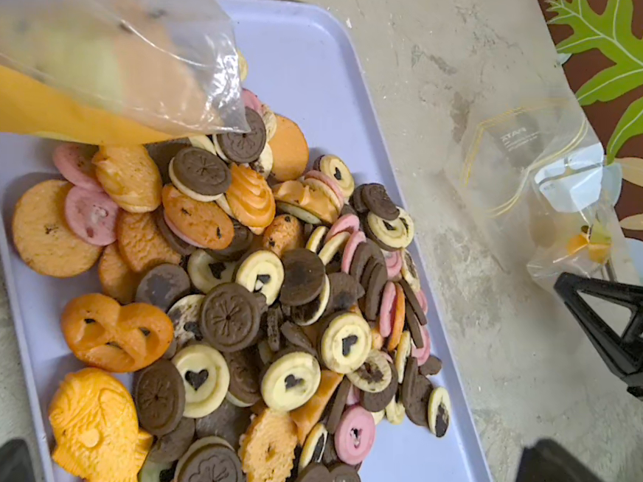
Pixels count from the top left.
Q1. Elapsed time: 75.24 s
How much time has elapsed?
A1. The elapsed time is 75.24 s.

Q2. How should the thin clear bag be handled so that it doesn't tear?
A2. Pinch it gently, without yanking.

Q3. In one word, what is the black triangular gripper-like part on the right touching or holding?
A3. Bag

Q4. In this photo, does the surface at x=94, y=208 lie less than 0.4 m from the point the shot was taken from?
A4. Yes

Q5. Give me the depth of the cookies near x=244, y=327.
A5. 0.240 m

Q6. Is the surface at x=393, y=284 nearer to the camera than the surface at x=288, y=329, or the other way round?
A6. The surface at x=288, y=329

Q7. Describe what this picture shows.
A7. A pale purple tray piled with assorted toy-like cookies sits on a mottled surface, with a plastic bag over one corner and another clear bag lying near a black gripper-like part.

